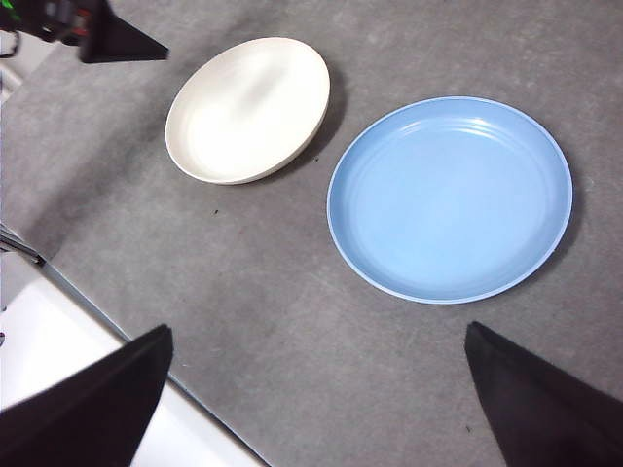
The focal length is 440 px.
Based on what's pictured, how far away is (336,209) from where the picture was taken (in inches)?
16.00

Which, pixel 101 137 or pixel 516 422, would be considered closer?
pixel 516 422

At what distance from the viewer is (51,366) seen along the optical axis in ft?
1.473

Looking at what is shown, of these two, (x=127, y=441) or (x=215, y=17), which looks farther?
(x=215, y=17)

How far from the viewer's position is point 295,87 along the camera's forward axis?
504 millimetres

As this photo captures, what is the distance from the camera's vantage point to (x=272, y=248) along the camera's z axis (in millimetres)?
431

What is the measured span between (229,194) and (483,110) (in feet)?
0.880

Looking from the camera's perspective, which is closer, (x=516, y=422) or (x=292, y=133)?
(x=516, y=422)

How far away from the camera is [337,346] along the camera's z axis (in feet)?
1.215

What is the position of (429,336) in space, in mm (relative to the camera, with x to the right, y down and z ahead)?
(88, 83, 352)

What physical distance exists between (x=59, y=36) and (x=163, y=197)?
0.186 m

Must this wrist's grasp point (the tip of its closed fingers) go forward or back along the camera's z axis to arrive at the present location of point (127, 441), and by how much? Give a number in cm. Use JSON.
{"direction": "back", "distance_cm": 2.4}

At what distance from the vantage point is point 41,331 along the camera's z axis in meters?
0.472

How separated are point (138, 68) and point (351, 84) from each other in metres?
0.328

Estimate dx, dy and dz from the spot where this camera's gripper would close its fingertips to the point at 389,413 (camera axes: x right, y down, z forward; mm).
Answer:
(53, 109, 213)

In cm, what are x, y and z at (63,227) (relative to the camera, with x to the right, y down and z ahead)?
(-30.8, -0.6, 53.3)

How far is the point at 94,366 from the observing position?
97 mm

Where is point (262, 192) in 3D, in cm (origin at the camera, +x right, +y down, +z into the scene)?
(-6.0, -4.3, 46.5)

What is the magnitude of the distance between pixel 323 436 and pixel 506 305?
0.577 feet

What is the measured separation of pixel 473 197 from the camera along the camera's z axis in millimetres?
385

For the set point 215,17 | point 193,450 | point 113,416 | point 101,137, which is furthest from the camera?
point 215,17

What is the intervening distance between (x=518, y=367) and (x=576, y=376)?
0.266 metres

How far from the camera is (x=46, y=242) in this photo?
0.530 meters

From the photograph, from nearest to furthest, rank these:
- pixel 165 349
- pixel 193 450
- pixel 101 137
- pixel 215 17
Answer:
pixel 165 349, pixel 193 450, pixel 101 137, pixel 215 17

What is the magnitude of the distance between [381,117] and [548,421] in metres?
0.405

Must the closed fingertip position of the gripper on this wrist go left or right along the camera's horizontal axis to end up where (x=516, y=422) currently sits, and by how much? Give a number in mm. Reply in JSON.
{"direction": "right", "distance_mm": 42}

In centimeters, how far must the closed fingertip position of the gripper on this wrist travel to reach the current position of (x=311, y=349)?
26.3
